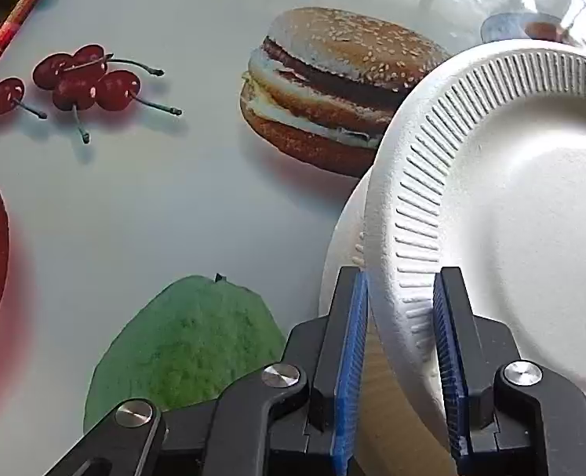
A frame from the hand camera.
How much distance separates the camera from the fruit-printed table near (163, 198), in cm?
16.4 centimeters.
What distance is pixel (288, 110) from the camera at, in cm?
18.1 centimeters.
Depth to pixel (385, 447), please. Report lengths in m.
0.131 meters.
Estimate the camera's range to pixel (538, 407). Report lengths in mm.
68 millimeters.
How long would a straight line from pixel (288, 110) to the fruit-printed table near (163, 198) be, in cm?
5.9 centimeters.
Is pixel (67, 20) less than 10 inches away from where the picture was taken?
Yes.
